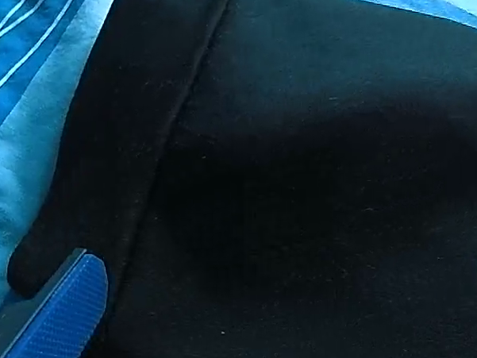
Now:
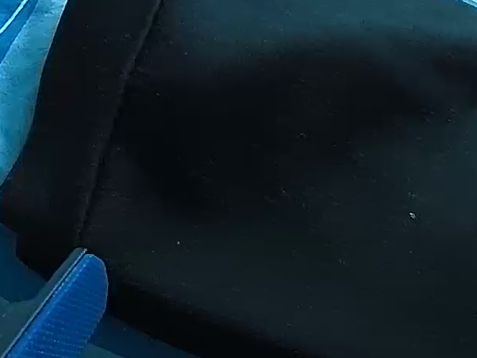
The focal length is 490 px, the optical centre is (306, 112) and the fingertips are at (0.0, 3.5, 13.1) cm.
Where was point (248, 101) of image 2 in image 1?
[307, 163]
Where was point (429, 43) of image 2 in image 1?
out of view
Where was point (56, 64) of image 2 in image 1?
[83, 104]
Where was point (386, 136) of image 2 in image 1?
[458, 205]
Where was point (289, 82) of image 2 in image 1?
[353, 141]
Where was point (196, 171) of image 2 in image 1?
[244, 245]
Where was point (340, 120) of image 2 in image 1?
[409, 187]
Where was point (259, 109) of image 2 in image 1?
[318, 173]
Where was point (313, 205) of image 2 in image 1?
[375, 288]
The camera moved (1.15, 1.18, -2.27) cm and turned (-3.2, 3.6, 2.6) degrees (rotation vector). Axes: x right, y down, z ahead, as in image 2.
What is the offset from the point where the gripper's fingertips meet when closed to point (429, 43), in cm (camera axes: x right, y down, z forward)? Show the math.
Same point in image 1: out of view, so can't triangulate
Depth by eye ≈ 21.0 cm
Right of the camera ≈ 5.4 cm
Down from the camera ≈ -3.1 cm
Offset = (right, down, depth) − fingertips = (5.4, -3.1, 21.0) − (0.0, 3.5, 13.1) = (5.4, -6.6, 7.9) cm
Between the fingers? no
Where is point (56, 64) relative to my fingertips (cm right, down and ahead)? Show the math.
Same point in image 1: (83, 104)
Lens distortion: too large to triangulate
Depth by eye ≈ 16.2 cm
Right of the camera ≈ -9.2 cm
Down from the camera ≈ -1.8 cm
Offset = (right, down, depth) − fingertips = (-9.2, -1.8, 16.2) − (0.0, 3.5, 13.1) = (-9.2, -5.3, 3.1) cm
Between the fingers? no
